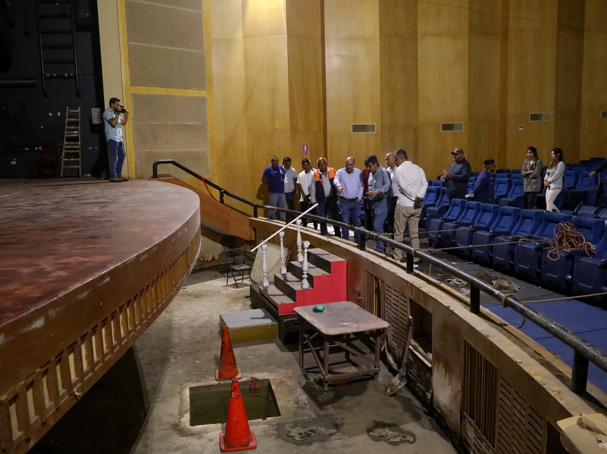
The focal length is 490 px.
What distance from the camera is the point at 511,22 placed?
563 inches

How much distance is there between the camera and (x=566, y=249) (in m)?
6.00

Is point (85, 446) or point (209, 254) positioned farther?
point (209, 254)

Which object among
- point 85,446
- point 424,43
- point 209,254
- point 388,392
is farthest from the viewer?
point 424,43

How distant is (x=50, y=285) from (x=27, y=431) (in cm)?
44

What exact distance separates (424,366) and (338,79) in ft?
31.6

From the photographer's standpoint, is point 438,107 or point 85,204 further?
point 438,107

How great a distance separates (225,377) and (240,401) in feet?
4.60

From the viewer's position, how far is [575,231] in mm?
6223

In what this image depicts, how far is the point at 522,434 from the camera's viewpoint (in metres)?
3.05

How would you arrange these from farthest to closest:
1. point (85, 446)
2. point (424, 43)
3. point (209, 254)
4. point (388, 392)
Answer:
point (424, 43) > point (209, 254) > point (388, 392) > point (85, 446)

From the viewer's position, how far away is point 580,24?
14.8 meters

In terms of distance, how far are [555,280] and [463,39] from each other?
1015cm

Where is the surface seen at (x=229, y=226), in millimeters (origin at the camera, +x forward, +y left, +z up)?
(10234, 1538, 18)

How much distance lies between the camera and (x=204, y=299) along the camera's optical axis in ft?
28.7

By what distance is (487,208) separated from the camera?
8266 mm

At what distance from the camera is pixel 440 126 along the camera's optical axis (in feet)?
46.4

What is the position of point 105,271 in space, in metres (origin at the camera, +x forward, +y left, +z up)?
(1.70, 0.68, -0.15)

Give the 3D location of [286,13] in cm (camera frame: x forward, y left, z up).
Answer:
(1235, 42, 534)

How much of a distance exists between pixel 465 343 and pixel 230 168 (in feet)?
28.9

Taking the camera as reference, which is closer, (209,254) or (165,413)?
(165,413)

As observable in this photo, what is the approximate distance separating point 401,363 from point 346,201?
350 cm

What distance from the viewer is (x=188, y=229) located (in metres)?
3.30
